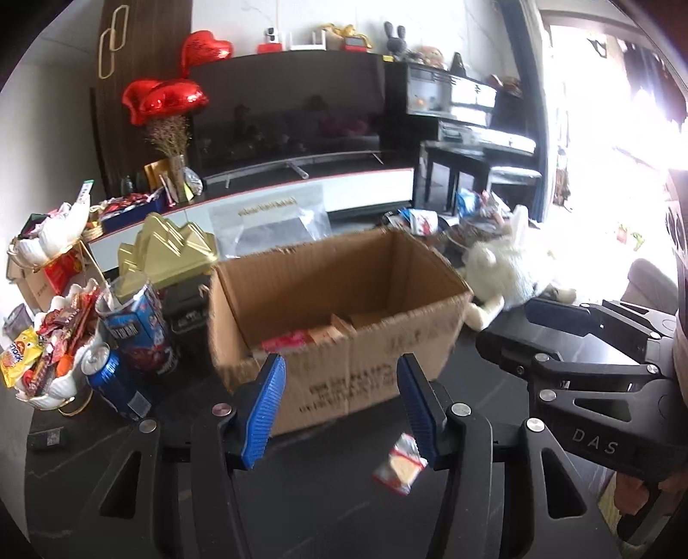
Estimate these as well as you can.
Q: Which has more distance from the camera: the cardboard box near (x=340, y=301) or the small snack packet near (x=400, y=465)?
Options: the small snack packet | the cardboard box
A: the cardboard box
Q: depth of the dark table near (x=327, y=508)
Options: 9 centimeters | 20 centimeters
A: 20 centimeters
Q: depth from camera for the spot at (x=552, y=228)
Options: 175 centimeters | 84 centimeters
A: 175 centimeters
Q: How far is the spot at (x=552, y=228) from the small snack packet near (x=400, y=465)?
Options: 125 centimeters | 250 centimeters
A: 250 centimeters
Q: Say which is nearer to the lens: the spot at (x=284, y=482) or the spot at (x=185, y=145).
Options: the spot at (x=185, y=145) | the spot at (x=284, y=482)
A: the spot at (x=284, y=482)
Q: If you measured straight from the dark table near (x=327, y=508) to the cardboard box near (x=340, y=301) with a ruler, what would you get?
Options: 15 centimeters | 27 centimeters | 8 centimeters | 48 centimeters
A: 27 centimeters
